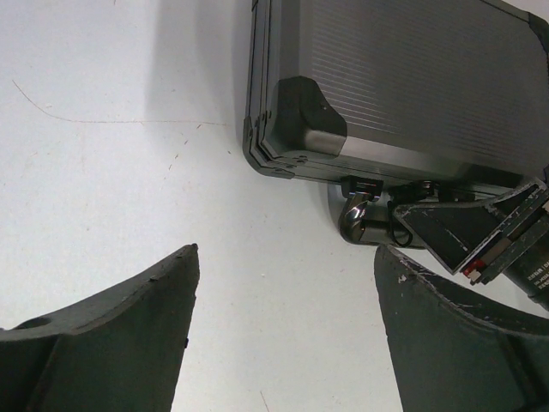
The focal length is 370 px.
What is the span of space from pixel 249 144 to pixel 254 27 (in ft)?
0.377

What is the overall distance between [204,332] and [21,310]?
0.131 m

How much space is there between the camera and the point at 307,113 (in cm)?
25.8

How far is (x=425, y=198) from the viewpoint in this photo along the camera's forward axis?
35.8cm

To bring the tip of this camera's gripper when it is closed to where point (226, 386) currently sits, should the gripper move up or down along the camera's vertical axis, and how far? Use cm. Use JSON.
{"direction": "down", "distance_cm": 13.0}

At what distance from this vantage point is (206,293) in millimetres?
311

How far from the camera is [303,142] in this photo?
26.1 cm

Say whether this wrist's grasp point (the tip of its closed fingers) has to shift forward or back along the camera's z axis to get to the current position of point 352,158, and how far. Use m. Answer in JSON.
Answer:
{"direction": "forward", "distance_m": 0.128}

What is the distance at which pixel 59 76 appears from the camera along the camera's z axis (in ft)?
0.963

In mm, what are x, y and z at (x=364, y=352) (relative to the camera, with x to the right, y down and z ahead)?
(90, 144, 360)

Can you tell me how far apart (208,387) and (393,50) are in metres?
0.315

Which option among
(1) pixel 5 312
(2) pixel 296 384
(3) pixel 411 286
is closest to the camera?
(3) pixel 411 286

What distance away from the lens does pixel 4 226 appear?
265 mm

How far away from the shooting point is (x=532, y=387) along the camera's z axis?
0.054 metres

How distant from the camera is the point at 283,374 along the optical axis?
325mm

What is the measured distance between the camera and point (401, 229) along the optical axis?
1.209 feet

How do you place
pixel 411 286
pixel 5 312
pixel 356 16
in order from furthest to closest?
1. pixel 356 16
2. pixel 5 312
3. pixel 411 286

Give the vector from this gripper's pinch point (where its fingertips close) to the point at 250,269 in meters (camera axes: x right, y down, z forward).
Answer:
(-0.025, 0.037, 0.179)

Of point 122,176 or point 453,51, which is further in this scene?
point 453,51

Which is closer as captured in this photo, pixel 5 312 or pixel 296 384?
pixel 5 312

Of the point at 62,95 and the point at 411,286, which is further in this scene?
the point at 62,95

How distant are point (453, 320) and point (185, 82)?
12.26 inches

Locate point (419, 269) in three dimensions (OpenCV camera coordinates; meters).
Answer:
(0.043, 0.019, 0.108)

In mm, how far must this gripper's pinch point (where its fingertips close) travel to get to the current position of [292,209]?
205

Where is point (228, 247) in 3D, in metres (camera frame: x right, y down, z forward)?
(-0.040, 0.036, 0.324)

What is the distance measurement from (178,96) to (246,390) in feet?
0.850

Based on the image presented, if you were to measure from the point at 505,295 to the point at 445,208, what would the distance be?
0.216 m
